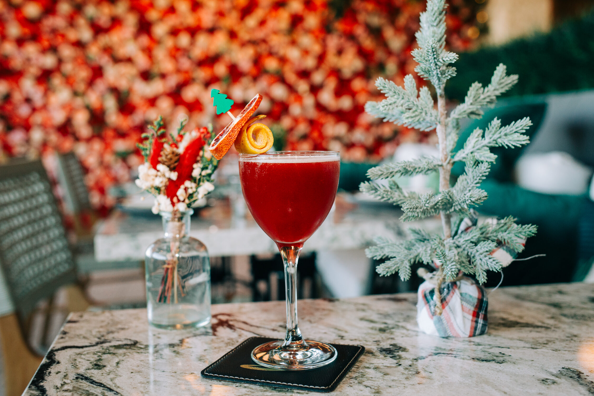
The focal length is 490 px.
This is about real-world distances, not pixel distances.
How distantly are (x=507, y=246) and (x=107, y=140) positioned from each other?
4128mm

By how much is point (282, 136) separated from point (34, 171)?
3.10 feet

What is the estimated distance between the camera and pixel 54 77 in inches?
160

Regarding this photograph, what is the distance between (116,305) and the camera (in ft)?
4.75

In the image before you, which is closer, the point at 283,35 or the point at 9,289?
the point at 9,289

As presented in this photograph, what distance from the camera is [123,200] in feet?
6.05

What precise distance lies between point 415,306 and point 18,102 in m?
4.21

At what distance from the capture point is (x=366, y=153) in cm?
465

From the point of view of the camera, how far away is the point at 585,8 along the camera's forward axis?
4.10 m

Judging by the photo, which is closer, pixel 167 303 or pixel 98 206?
pixel 167 303

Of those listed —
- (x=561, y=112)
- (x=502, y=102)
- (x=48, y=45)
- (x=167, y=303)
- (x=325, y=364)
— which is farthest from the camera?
(x=48, y=45)

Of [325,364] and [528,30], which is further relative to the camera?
[528,30]

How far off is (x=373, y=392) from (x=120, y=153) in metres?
3.05

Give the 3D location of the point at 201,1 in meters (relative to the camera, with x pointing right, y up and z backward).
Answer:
(-0.82, 1.69, -4.21)

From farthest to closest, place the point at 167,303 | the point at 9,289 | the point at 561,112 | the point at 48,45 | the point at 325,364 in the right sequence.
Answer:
1. the point at 48,45
2. the point at 561,112
3. the point at 9,289
4. the point at 167,303
5. the point at 325,364

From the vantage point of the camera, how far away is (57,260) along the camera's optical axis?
61.4 inches

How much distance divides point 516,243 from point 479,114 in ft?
0.58

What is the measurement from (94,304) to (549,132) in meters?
2.18

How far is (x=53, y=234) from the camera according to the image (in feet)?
5.30

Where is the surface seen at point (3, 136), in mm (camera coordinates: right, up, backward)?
(-2383, 501, -4037)

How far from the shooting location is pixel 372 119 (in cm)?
458

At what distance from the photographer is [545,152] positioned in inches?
94.7

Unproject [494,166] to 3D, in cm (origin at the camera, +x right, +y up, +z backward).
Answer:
(80, 13, -196)
